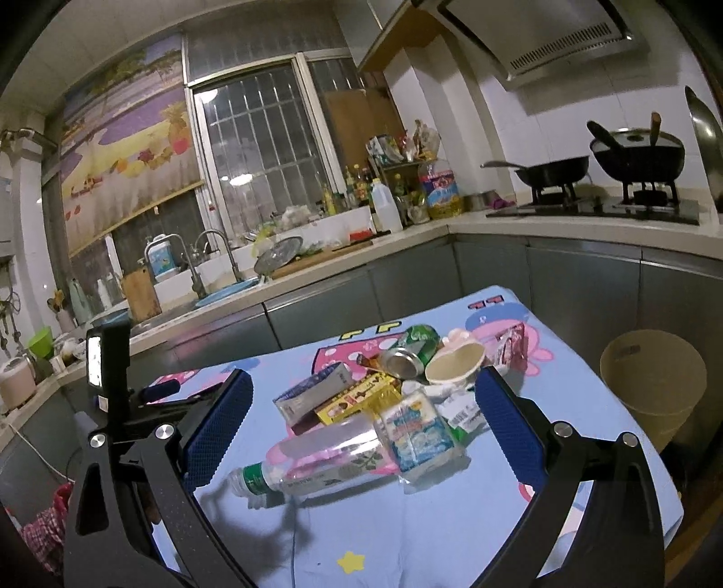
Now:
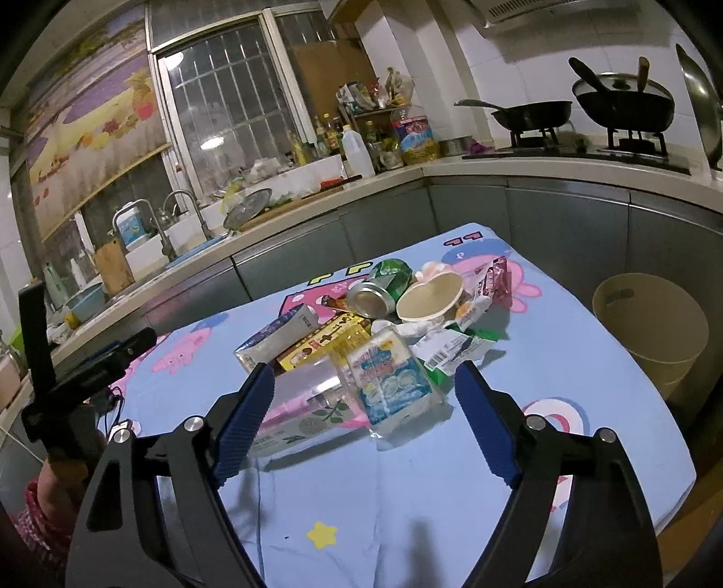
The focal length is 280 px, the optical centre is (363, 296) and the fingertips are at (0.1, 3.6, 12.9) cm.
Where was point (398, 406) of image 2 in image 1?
[425, 457]
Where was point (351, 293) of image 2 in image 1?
[385, 356]
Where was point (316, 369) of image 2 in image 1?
[352, 422]
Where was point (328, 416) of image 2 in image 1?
[364, 464]
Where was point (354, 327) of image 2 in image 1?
[386, 387]
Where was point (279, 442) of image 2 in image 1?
[318, 483]
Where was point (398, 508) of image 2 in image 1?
[420, 540]
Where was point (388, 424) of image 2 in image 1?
[415, 471]
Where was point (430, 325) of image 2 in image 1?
[454, 388]
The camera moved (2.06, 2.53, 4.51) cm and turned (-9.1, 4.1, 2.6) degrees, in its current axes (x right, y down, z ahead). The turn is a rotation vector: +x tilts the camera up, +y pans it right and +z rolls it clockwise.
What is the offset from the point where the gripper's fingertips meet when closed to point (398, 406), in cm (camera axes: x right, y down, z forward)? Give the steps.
Match in image 1: (425, 457)
Lens distortion: too large to triangulate
Depth ≈ 22.3 cm
Right of the camera ≈ 3.0 cm
Down from the camera ≈ 9.3 cm
From the fingertips = (right, down, depth) - fingertips = (3.0, 9.3, 22.3) - (0.1, 3.6, 12.9) = (2.9, 5.7, 9.4) cm
Between the fingers? no
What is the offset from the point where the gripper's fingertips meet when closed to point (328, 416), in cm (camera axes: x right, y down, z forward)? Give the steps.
Match in image 1: (364, 464)
Lens distortion: too large to triangulate
Depth ≈ 23.3 cm
Right of the camera ≈ -3.1 cm
Down from the camera ≈ 10.7 cm
From the fingertips = (right, down, depth) - fingertips = (-3.1, 10.7, 23.3) - (0.1, 3.6, 12.9) = (-3.2, 7.1, 10.4) cm
Between the fingers? no
